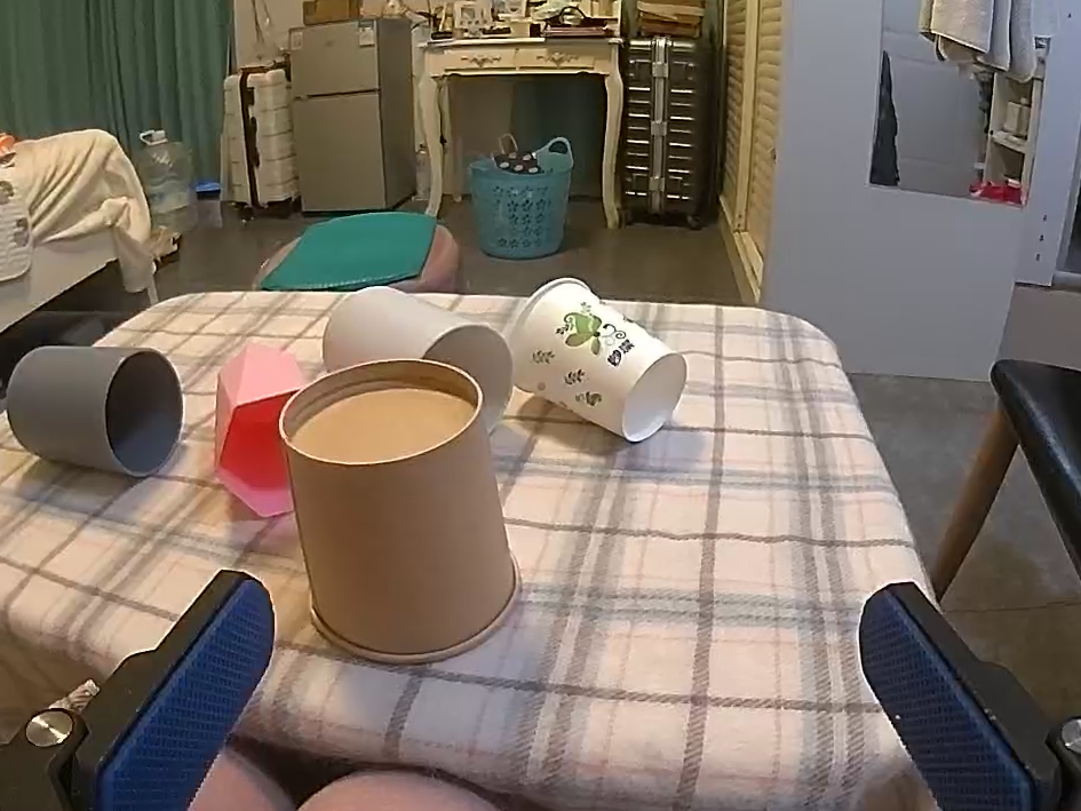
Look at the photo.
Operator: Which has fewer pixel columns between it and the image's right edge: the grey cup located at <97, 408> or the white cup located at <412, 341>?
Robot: the white cup
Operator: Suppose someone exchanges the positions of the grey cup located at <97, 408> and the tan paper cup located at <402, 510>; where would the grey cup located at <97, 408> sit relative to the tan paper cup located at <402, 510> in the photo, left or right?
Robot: right
